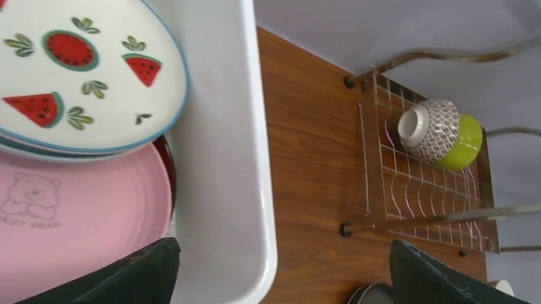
Fingertip proximity: the pink plate at (72, 218) or the fruit-motif plate at (94, 70)? the pink plate
